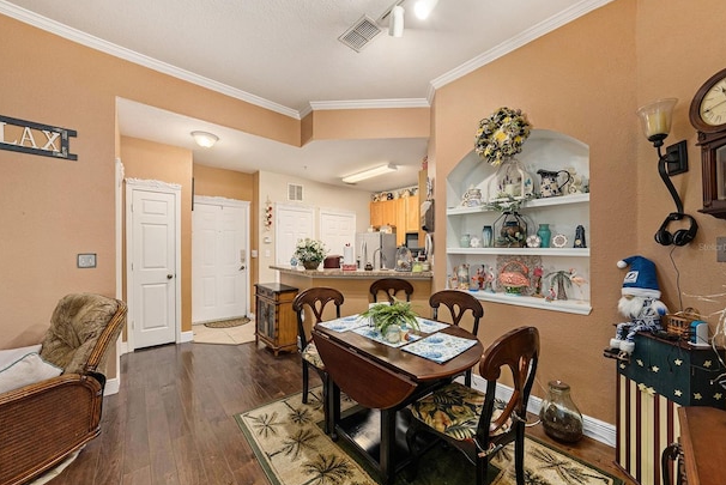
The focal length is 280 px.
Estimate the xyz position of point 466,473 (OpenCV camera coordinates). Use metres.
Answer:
(0.58, 1.30, 1.58)

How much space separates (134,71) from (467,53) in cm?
291

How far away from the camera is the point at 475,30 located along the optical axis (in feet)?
7.15

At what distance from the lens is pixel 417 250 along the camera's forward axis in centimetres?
409

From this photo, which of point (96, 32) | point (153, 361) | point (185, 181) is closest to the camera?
point (96, 32)

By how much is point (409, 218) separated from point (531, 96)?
324cm

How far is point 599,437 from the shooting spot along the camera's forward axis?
1869mm

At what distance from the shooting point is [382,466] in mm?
1449

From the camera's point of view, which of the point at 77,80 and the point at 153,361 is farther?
the point at 153,361

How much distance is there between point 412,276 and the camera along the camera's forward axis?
2886 mm

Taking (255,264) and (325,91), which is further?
(255,264)

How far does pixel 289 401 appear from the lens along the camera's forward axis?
2.28 metres

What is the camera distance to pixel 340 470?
1.59m

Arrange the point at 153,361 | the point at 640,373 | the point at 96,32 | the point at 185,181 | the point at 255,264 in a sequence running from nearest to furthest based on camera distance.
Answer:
the point at 640,373 < the point at 96,32 < the point at 153,361 < the point at 185,181 < the point at 255,264

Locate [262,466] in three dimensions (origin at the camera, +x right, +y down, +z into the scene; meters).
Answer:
(-0.58, 1.30, 1.61)

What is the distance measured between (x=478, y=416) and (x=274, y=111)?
3512mm

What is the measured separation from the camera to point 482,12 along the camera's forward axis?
202 cm

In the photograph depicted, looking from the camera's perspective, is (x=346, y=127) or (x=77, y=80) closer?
(x=77, y=80)

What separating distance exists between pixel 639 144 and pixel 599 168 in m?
0.21

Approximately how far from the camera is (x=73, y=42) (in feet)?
7.29

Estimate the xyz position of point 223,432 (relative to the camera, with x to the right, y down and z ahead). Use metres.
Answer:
(-0.95, 1.30, 1.89)

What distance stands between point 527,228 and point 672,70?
1.20 meters

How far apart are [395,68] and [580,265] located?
2267mm
